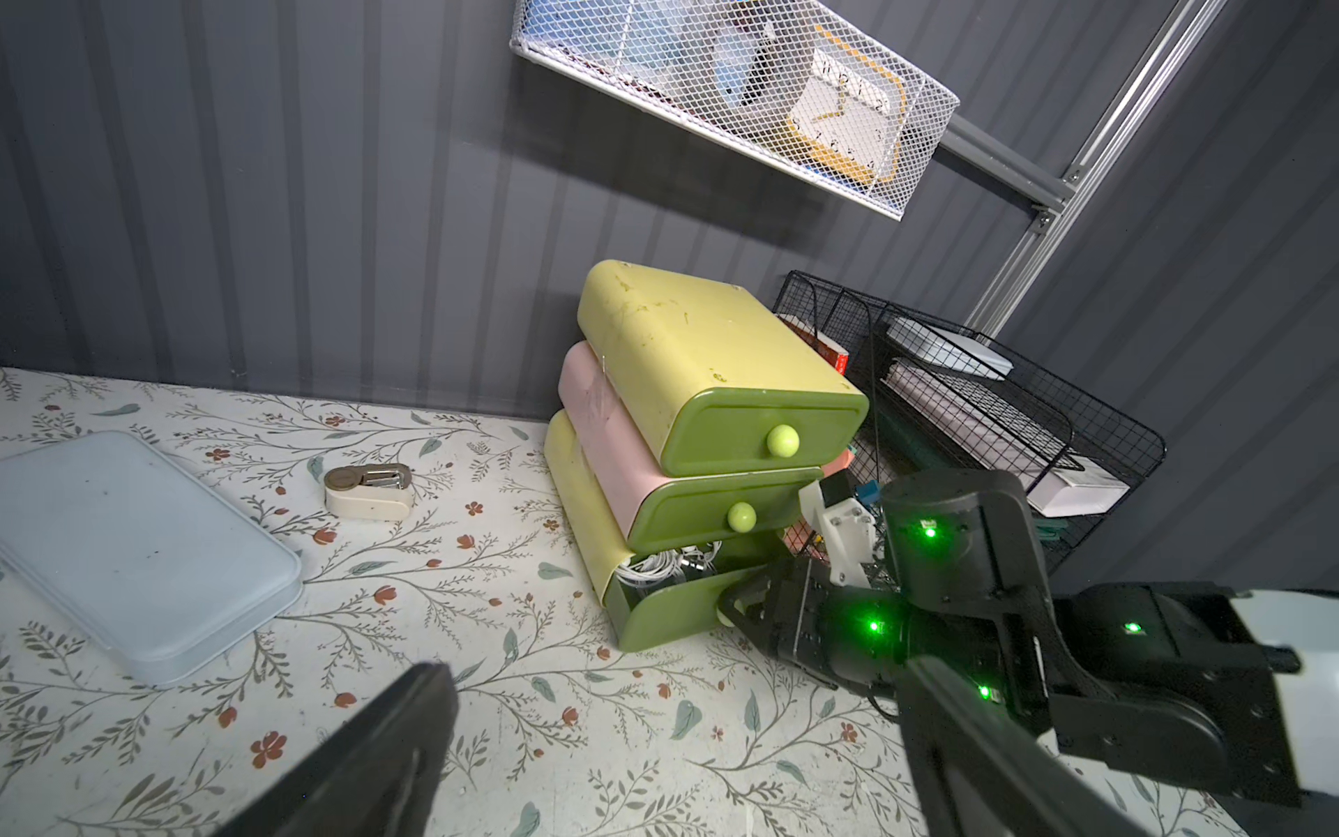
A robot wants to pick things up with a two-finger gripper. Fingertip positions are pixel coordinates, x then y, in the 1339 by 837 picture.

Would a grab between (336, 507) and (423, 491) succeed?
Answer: No

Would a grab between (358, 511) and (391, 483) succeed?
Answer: No

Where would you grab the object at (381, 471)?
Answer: [[309, 504], [423, 497]]

